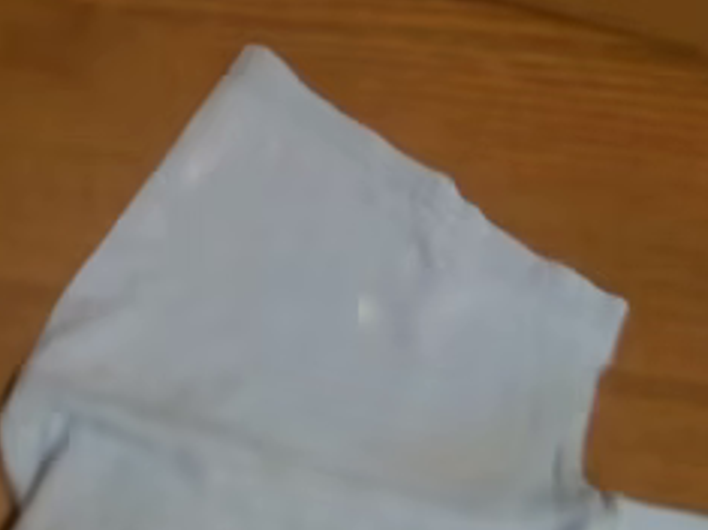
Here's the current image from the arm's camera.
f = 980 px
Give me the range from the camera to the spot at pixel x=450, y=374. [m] 0.400
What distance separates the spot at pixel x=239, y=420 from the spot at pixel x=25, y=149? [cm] 13.2
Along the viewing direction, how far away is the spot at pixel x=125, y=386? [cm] 35.3
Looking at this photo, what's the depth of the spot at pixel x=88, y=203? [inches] 14.6
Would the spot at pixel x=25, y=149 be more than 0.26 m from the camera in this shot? Yes.
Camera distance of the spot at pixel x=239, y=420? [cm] 36.5
